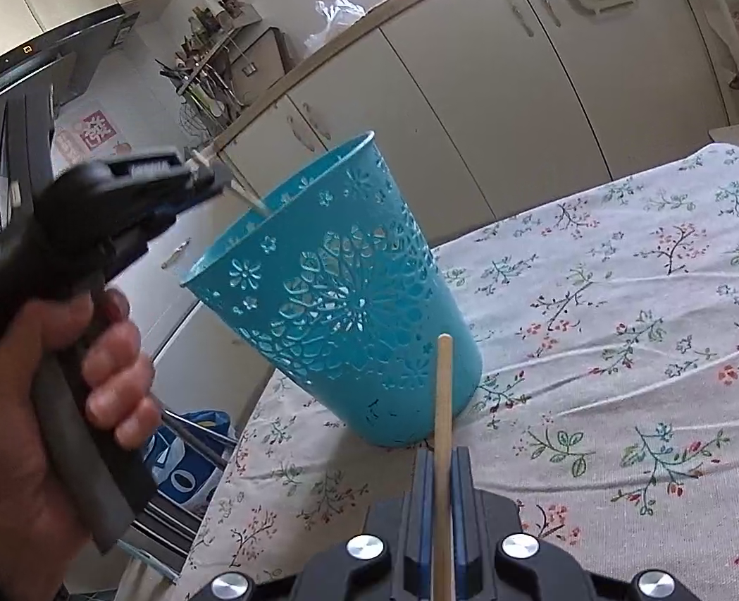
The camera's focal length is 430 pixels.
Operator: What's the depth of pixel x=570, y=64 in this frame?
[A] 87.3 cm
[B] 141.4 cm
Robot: A
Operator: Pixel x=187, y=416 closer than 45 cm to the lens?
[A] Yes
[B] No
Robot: B
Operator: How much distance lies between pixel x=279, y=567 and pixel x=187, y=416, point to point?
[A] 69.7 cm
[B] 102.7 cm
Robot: A
